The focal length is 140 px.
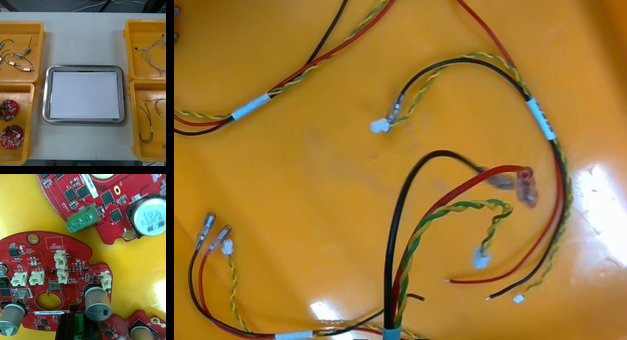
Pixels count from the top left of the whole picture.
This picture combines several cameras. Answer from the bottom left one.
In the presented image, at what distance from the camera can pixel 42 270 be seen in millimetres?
87

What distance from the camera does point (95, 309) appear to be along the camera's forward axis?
79 mm

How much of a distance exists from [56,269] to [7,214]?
4.8 centimetres

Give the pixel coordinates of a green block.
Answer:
(79, 330)

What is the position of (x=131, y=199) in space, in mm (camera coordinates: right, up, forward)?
(26, 31, 72)

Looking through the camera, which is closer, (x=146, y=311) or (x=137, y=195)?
(x=137, y=195)

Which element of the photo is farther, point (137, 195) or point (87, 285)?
point (87, 285)

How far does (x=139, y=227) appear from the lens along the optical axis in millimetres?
62

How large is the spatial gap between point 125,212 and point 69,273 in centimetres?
4.9

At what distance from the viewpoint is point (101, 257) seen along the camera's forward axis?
9.3cm

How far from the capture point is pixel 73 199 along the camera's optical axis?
0.253 feet

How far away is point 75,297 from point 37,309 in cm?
3.5

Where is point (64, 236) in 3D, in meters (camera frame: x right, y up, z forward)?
(-0.011, 0.012, 0.078)

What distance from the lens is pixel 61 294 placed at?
95 mm

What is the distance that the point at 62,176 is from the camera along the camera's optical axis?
0.073m

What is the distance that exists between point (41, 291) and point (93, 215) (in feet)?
0.208

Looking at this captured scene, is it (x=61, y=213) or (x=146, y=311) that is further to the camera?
(x=146, y=311)

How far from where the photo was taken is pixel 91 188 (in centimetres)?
7.4

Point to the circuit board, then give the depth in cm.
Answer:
(41, 264), 8.5 cm
